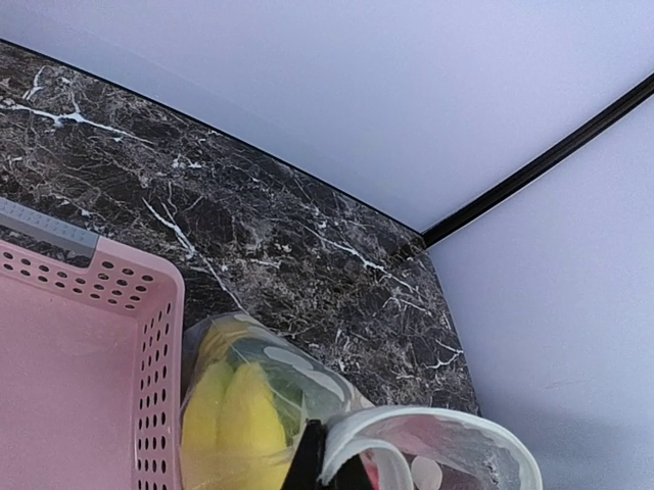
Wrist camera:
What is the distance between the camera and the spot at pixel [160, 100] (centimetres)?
44.0 centimetres

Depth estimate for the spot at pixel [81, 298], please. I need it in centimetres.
22.8 centimetres

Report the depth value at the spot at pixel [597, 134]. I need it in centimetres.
60.6 centimetres

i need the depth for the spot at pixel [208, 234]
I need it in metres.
0.374 metres

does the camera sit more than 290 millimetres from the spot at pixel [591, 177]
yes

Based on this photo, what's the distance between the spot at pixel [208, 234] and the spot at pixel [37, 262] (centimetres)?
20.0 centimetres

